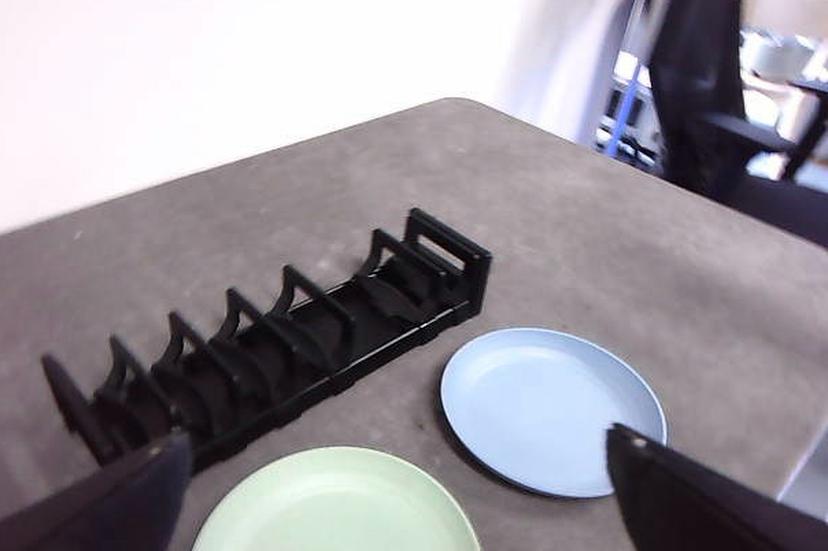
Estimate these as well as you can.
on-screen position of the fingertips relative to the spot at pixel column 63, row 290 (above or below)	Below
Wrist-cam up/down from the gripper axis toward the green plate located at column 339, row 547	Down
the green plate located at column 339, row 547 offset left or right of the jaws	Left: 45 mm
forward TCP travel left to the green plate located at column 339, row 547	258 mm
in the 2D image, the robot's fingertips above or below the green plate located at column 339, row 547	Above
